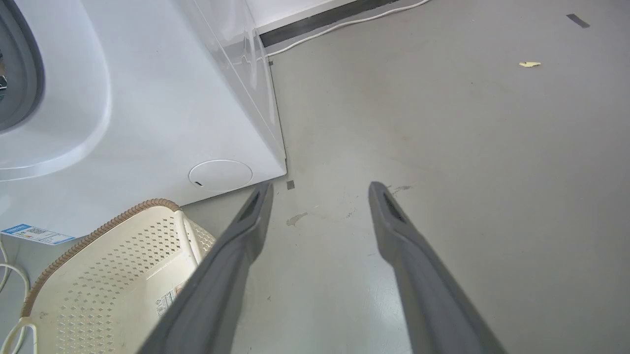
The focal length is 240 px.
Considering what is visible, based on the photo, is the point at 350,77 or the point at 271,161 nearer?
the point at 271,161

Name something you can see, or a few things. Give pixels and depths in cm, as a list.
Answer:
- washing machine (148,99): 31.5 cm

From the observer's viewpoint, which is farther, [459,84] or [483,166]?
[459,84]

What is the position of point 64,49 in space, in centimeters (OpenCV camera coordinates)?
(-28.6, -16.5, 26.1)

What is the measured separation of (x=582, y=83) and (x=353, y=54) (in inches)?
21.65

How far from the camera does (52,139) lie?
35.3cm

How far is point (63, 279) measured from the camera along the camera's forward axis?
0.419 meters

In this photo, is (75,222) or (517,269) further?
(75,222)

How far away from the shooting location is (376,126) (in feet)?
1.934

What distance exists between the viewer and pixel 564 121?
0.483 metres

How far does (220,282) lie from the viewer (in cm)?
7.1

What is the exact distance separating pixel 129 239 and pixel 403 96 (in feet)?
2.252

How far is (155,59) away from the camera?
27.7cm

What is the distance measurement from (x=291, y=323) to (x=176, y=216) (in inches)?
10.68

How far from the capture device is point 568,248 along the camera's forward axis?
0.379 metres

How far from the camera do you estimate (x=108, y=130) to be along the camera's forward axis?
0.341m

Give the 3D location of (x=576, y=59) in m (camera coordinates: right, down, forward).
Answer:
(0.625, -0.319, 0.538)

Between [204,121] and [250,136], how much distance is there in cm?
7.5
